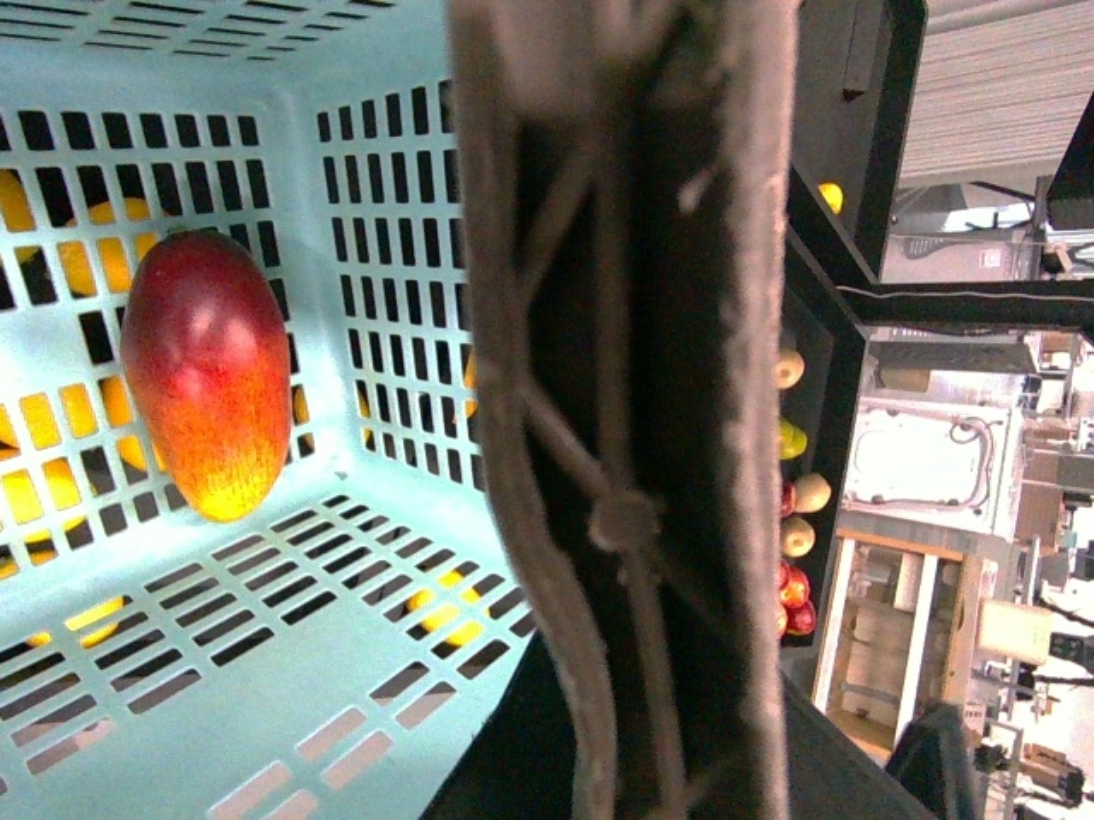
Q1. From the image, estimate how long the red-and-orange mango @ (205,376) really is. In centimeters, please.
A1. 11.8 cm, roughly.

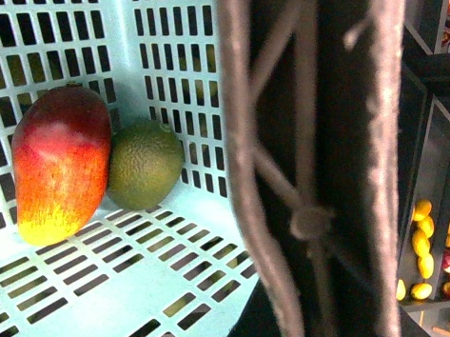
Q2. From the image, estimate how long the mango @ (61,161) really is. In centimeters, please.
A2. 10.6 cm, roughly.

